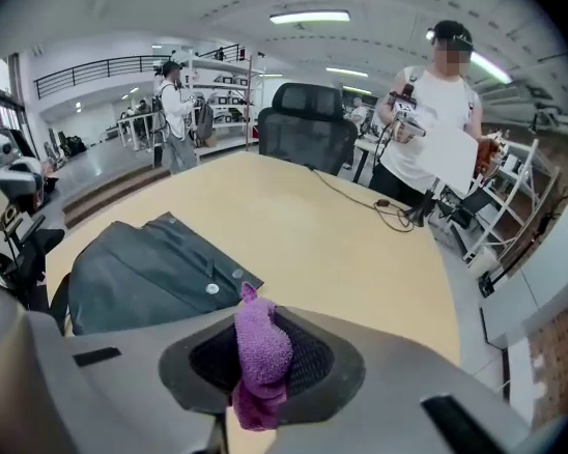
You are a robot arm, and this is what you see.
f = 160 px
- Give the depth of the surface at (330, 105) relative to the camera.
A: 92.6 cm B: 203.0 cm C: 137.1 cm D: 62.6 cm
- D
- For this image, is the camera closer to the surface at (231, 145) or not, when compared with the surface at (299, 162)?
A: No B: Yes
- A
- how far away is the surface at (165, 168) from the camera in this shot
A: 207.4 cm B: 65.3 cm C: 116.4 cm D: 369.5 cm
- A
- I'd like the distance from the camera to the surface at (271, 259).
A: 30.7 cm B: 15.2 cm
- A
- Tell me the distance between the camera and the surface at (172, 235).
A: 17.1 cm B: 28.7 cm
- B
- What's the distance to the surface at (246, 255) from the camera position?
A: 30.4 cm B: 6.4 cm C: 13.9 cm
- A
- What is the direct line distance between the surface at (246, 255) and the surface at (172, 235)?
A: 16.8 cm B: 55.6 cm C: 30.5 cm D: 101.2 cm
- A
